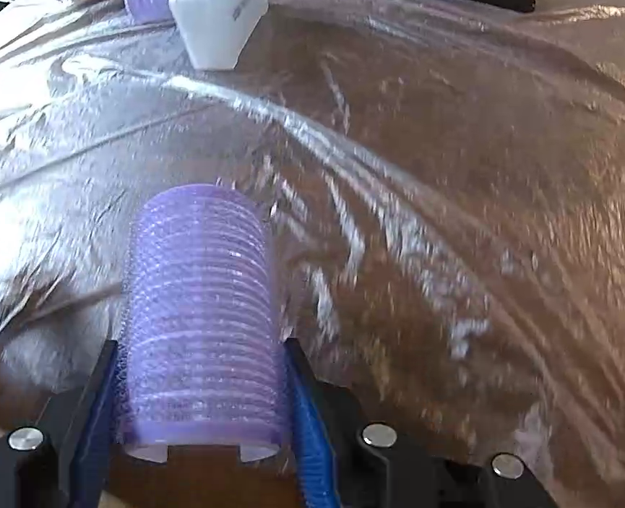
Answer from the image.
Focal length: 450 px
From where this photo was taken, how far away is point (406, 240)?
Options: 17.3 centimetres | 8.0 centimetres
17.3 centimetres

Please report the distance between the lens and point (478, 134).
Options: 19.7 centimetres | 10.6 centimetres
19.7 centimetres

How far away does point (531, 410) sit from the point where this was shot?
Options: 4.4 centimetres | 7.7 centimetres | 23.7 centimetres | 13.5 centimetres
13.5 centimetres

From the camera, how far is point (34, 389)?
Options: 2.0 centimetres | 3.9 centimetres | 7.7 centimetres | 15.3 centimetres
15.3 centimetres

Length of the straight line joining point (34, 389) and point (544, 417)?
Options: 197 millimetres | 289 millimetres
197 millimetres

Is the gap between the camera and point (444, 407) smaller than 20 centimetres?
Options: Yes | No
Yes

